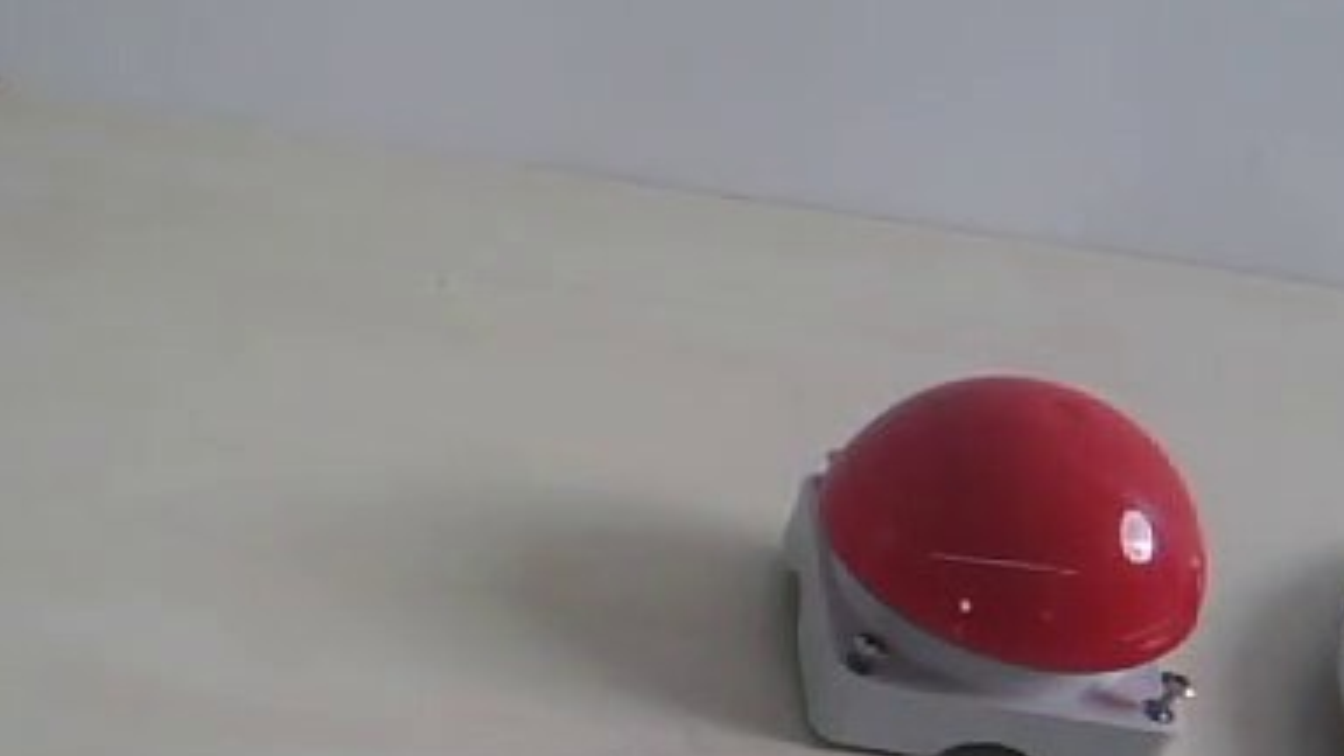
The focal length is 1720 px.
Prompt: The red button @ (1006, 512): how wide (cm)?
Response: Approx. 8.1 centimeters.

